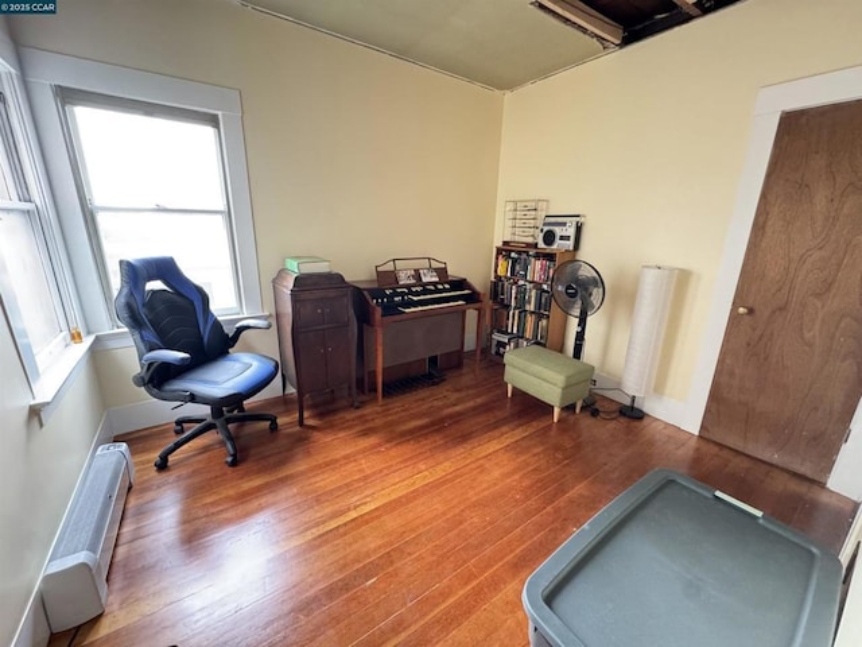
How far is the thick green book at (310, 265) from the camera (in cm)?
247.3
